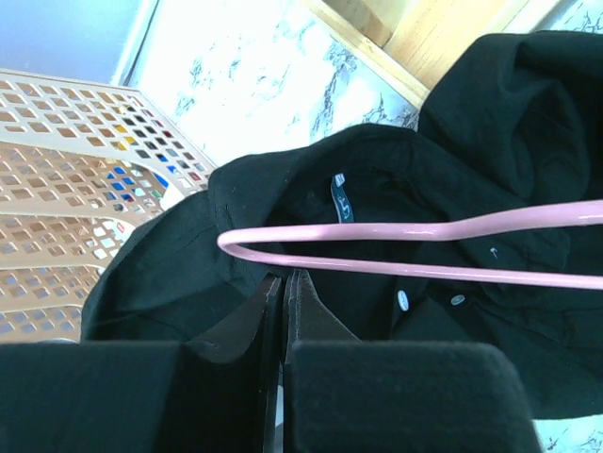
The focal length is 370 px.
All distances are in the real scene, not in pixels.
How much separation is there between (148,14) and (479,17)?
15.35 inches

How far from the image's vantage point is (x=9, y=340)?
0.481 m

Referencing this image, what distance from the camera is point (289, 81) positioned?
0.393 metres

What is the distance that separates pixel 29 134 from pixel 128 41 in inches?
9.33

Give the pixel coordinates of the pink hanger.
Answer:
[376,229]

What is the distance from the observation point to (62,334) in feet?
1.722

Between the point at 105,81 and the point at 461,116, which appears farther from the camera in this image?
the point at 105,81

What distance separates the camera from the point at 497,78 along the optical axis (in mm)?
208

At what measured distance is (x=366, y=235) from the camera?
15.1cm

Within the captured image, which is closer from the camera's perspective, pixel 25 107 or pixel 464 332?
pixel 464 332

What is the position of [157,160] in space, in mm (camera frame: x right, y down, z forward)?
(-159, -76, 396)

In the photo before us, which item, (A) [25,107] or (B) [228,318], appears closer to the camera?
(B) [228,318]

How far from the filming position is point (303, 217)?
0.737 feet

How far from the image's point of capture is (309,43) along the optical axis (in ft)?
1.227

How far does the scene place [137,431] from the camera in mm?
29

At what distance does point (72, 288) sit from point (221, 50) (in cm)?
36.9

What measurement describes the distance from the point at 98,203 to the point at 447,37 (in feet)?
1.300

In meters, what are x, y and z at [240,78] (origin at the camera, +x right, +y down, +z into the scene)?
(-0.073, -0.173, 0.419)
